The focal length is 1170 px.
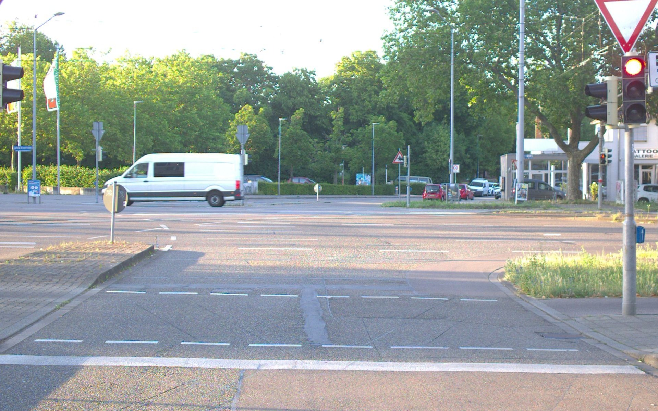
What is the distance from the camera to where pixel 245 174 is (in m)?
56.1

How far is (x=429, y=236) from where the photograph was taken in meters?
29.5

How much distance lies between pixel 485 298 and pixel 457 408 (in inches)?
326

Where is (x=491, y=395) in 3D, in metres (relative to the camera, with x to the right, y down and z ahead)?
(1.25, 1.46, 8.90)

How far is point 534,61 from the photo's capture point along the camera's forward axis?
6824cm

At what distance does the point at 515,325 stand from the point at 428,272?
687 cm

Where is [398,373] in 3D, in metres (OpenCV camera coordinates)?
(0.61, 1.44, 9.88)

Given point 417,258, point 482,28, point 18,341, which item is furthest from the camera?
point 482,28

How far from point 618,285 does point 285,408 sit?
992cm

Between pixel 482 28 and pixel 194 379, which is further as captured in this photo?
pixel 482 28

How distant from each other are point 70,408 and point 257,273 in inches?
443

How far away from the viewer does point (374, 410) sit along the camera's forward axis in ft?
27.3

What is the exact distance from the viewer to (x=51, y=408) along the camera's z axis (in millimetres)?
8028

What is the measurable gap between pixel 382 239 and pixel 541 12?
3783 cm

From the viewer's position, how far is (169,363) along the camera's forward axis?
33.3 ft

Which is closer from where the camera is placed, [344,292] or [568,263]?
[344,292]

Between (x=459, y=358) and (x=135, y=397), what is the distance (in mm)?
3516

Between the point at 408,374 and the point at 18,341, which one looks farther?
the point at 18,341

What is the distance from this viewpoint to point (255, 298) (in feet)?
51.4

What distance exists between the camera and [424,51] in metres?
65.8

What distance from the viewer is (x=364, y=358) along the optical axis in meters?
10.8

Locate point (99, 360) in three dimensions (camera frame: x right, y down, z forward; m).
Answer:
(-1.99, 1.38, 10.28)

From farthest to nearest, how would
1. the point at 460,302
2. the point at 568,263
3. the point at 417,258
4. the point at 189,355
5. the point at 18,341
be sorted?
the point at 417,258, the point at 568,263, the point at 460,302, the point at 18,341, the point at 189,355
